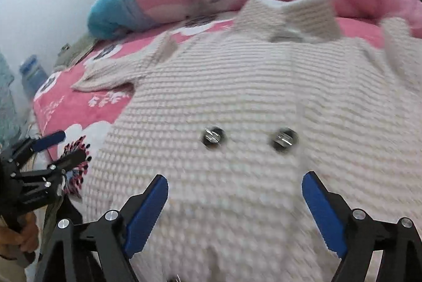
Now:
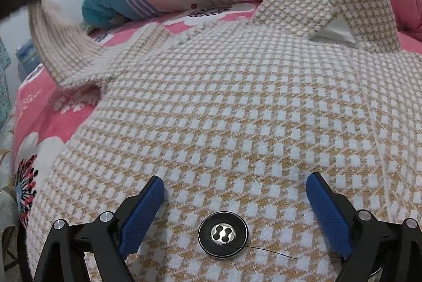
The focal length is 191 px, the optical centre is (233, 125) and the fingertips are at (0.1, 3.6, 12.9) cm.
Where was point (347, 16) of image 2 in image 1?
[297, 20]
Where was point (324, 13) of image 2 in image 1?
[280, 20]
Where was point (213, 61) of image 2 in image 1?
[205, 65]
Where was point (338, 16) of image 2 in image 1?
[290, 21]
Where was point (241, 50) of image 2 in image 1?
[223, 55]
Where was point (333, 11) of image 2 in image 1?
[286, 18]
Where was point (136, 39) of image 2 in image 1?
[149, 50]
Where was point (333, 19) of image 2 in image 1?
[286, 24]
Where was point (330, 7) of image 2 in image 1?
[283, 15]
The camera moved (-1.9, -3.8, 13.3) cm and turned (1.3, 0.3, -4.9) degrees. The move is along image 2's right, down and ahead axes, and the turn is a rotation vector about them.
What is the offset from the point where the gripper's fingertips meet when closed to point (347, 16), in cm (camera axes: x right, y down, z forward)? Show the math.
In image 1: (297, 20)
Lens distortion: too large to triangulate
Depth by eye: about 20.3 cm
Right of the camera: about 16.2 cm
Down from the camera: about -15.4 cm
From the fingertips = (right, down, depth) - fingertips = (16.2, -15.4, 20.3) - (0.1, 3.6, 12.9) = (16.1, -19.0, 7.4) cm
Would closing now pinch that exact spot? no
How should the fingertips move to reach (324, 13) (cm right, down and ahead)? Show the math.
In image 1: (280, 20)
Lens distortion: too large to triangulate
Depth by eye: about 22.3 cm
Right of the camera: about 13.4 cm
Down from the camera: about -16.5 cm
From the fingertips = (right, down, depth) - fingertips = (13.4, -16.5, 22.3) - (0.1, 3.6, 12.9) = (13.3, -20.1, 9.4) cm
Would closing now pinch that exact spot? no
